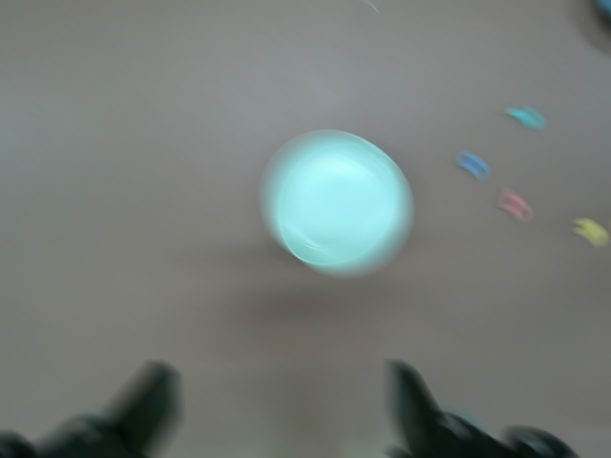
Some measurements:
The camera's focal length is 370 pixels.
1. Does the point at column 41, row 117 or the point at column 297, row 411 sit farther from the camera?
the point at column 297, row 411
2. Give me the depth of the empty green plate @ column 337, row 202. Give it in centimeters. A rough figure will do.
around 56 cm
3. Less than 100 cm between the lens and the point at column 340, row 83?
yes
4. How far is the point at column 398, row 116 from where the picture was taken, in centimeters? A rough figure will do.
around 54 cm
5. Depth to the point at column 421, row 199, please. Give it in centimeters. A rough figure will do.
around 56 cm
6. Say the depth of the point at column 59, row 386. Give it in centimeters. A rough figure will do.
around 63 cm
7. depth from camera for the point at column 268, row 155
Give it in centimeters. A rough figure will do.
around 55 cm
